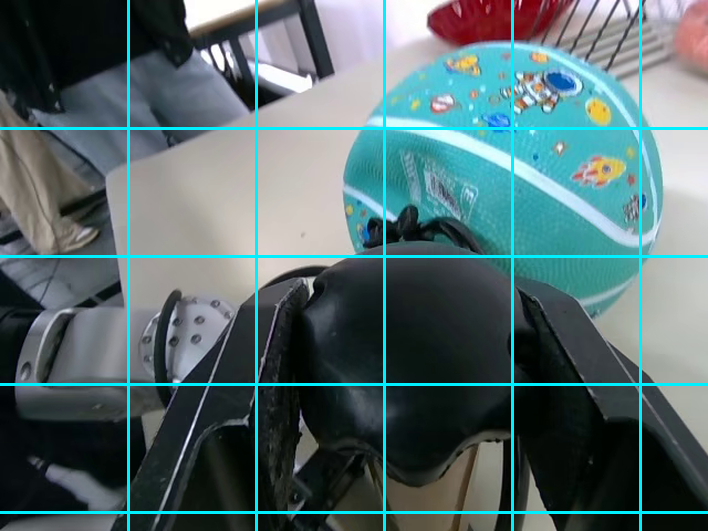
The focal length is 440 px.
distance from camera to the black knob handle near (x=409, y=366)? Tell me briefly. It's roughly 6.6cm from the lens.
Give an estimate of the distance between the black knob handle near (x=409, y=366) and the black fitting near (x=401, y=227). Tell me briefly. Just about 13.0cm.
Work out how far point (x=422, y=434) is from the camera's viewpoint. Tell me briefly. 6.2cm or so.
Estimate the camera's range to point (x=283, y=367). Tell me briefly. Roughly 7.3cm.
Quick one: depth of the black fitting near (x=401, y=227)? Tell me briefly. Close to 19.1cm.
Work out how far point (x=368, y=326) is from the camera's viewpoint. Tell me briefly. Point (x=368, y=326) sits about 7.1cm away.
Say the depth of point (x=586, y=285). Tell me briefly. Roughly 18.7cm from the viewpoint.
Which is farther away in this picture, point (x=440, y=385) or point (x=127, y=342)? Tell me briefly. Point (x=127, y=342) is the farther one.
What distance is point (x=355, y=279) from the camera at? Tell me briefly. I'd say 7.9cm.
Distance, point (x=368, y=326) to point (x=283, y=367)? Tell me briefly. Just about 1.6cm.
